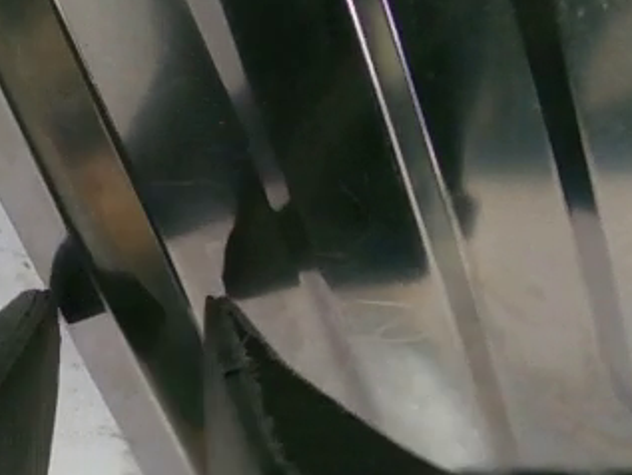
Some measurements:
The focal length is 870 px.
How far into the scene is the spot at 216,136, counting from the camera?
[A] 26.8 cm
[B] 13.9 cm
[B] 13.9 cm
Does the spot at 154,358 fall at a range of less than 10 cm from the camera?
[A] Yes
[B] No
[B] No
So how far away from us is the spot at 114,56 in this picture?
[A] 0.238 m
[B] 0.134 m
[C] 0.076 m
[B] 0.134 m
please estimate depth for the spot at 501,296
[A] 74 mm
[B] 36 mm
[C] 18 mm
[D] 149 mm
[D] 149 mm
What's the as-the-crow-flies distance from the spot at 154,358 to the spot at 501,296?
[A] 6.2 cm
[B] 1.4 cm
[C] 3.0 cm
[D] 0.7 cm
[A] 6.2 cm
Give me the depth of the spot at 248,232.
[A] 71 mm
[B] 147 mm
[B] 147 mm
